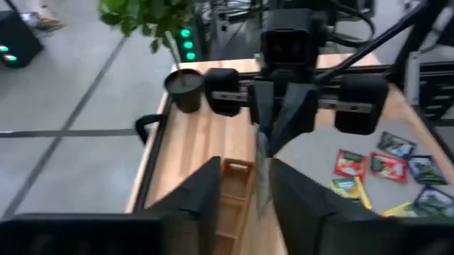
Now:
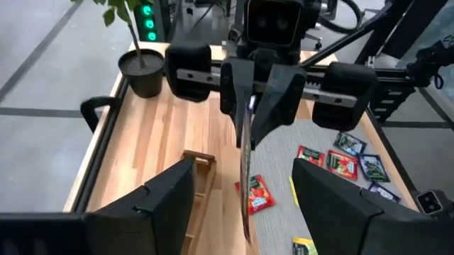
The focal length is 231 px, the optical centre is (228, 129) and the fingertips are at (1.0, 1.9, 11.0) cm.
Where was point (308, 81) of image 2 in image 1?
[325, 93]
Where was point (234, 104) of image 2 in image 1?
[258, 118]
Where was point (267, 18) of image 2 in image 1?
[282, 45]
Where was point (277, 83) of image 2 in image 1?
[292, 99]
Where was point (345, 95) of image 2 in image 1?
[361, 102]
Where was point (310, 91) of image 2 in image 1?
[327, 101]
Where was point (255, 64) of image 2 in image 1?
[274, 83]
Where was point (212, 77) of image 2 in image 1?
[241, 96]
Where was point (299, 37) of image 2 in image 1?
[313, 55]
